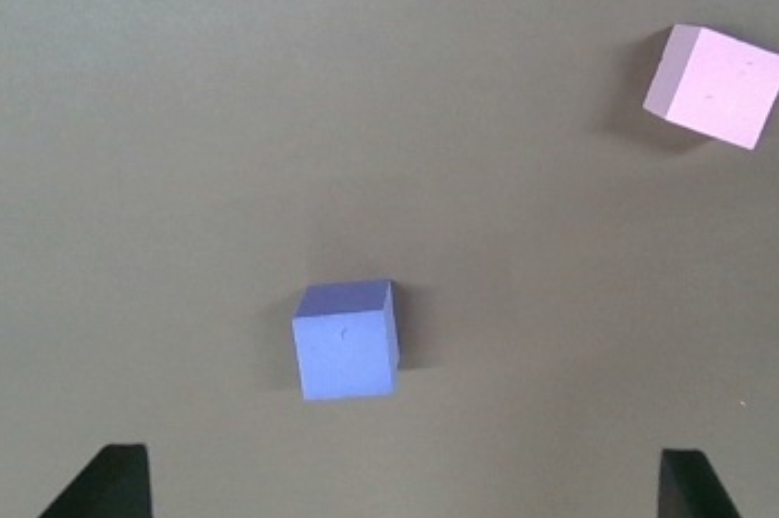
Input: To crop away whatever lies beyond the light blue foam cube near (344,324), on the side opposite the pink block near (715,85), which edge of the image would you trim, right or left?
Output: left
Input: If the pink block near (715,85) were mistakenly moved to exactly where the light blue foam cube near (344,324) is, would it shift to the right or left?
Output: left
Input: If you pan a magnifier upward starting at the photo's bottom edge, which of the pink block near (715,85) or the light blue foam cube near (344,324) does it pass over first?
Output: the light blue foam cube
